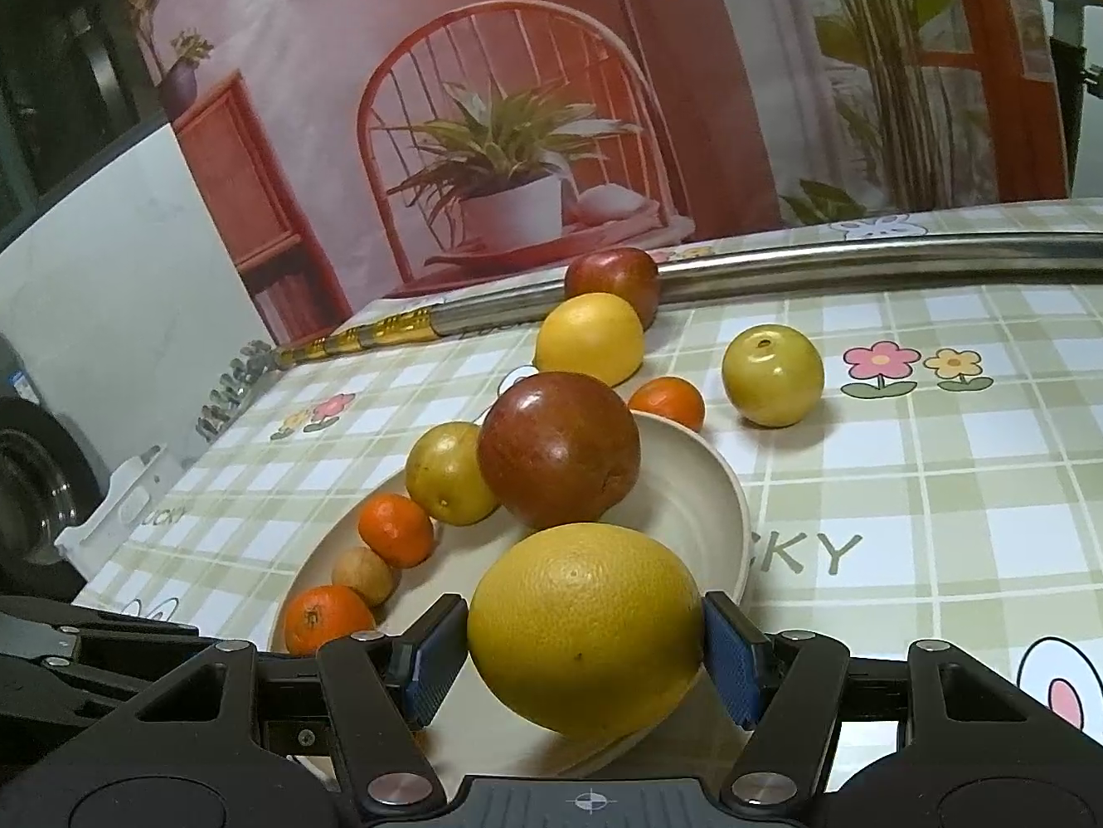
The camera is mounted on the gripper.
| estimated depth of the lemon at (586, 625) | 0.119 m |
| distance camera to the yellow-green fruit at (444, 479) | 0.266 m |
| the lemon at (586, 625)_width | 0.050 m |
